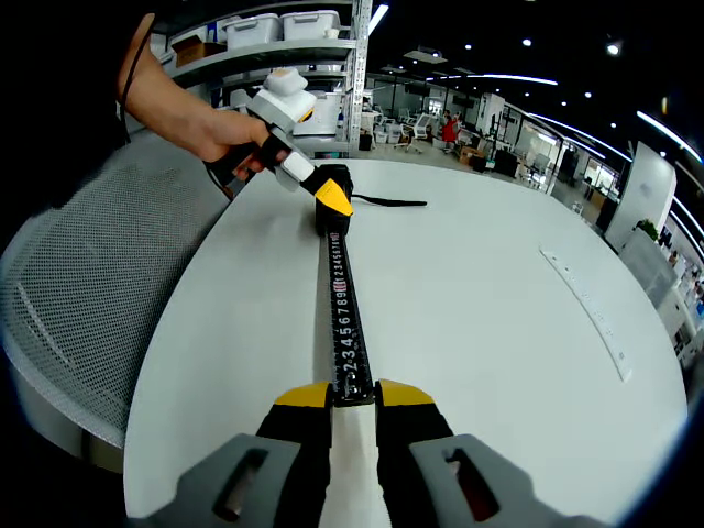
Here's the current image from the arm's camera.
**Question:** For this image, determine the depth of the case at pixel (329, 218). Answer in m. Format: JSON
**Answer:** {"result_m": 0.281}

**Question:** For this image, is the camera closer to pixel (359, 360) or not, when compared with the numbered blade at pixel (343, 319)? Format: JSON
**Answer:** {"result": true}

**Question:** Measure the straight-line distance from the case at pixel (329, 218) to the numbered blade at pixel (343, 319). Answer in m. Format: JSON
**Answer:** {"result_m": 0.158}

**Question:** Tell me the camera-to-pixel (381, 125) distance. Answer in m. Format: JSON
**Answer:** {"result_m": 3.909}

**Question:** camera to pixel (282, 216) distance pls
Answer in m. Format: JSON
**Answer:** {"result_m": 0.348}

